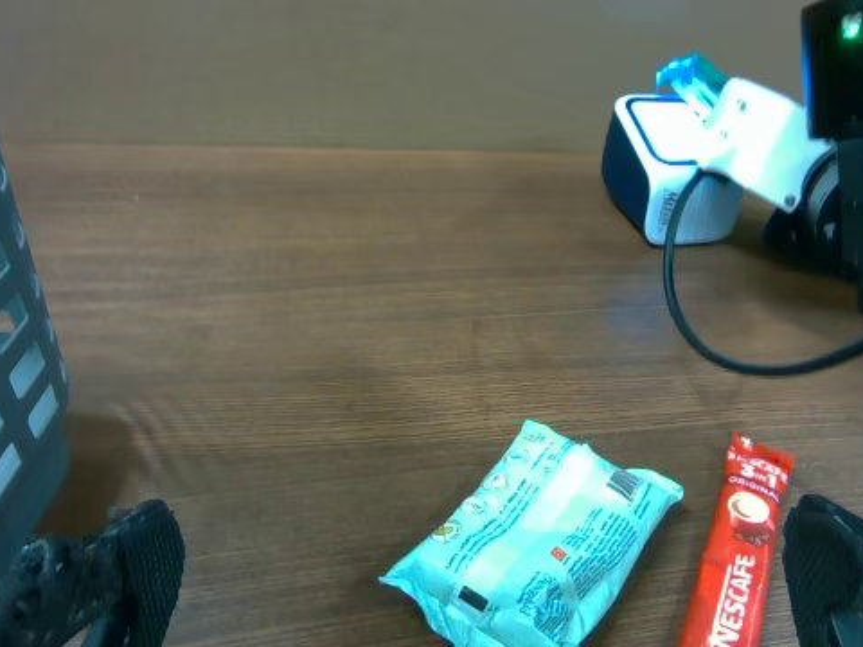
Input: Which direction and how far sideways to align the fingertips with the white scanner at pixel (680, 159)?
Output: Right by 6.1 inches.
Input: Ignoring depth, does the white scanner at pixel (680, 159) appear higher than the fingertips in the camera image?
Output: Yes.
